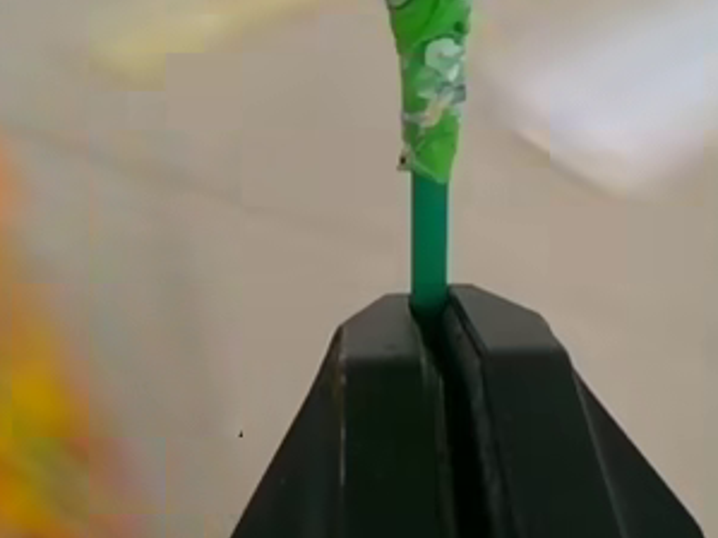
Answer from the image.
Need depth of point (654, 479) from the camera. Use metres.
0.067 m

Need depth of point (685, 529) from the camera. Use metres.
0.064 m

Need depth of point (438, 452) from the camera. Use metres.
0.068 m

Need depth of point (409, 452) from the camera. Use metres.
0.067 m

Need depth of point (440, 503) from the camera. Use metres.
0.064 m

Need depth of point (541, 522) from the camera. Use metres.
0.063 m

